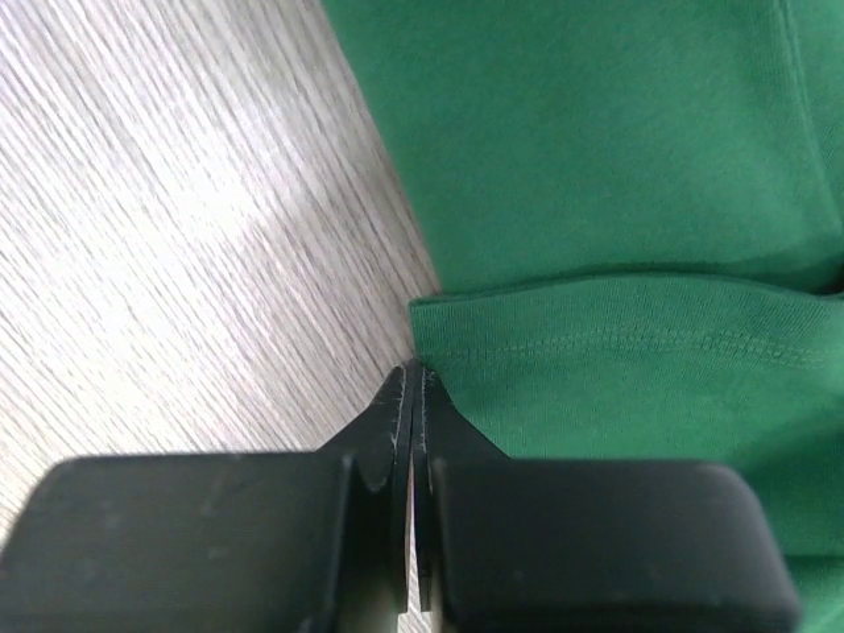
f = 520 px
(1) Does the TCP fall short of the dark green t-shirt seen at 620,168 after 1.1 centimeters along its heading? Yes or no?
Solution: yes
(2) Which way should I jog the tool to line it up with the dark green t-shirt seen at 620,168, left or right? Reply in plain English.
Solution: From the hand's current position, the dark green t-shirt seen at 620,168 is to the right.
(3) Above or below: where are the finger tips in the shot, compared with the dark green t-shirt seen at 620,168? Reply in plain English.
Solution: In the shot, the finger tips are below the dark green t-shirt seen at 620,168.
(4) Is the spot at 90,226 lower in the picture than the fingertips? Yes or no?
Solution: No.
